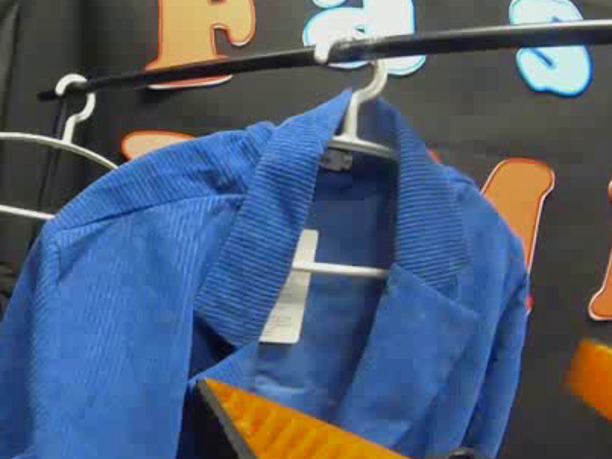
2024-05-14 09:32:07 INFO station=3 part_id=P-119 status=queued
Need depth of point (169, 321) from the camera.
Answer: 0.276 meters
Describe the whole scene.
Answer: A blue ribbed jacket hangs on a white hanger from a black rail, with another white hanger to its left. Behind it is a dark backdrop decorated with large orange and light blue letters. Orange gripper fingers reach in from the bottom and right of the view.
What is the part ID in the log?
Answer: P-119
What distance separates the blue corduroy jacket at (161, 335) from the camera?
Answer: 0.273 meters
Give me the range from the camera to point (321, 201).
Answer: 0.338 meters
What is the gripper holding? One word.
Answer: Nothing
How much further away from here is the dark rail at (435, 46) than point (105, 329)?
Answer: 0.049 meters
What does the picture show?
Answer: A blue corduroy jacket hangs on a white hanger from a dark rail, with orange gripper fingers at the edge of the view.
